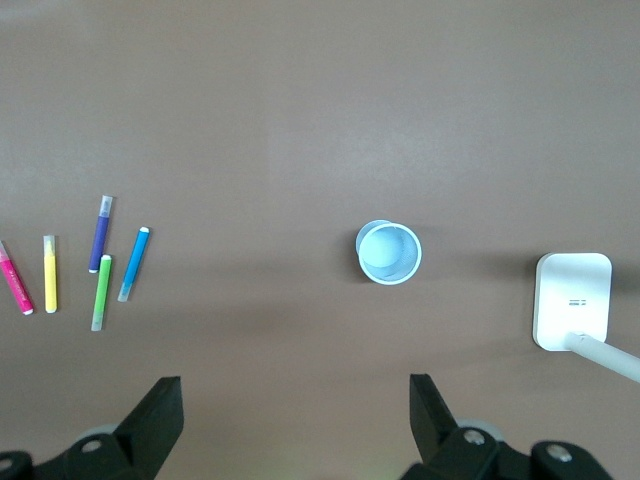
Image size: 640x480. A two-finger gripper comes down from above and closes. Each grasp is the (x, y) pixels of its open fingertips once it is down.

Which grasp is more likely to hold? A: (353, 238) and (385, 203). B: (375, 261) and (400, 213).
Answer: B

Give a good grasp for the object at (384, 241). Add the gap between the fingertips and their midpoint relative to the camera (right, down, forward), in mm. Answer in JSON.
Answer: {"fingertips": [[379, 259], [409, 222]], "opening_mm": 71, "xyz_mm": [108, 0, 580]}

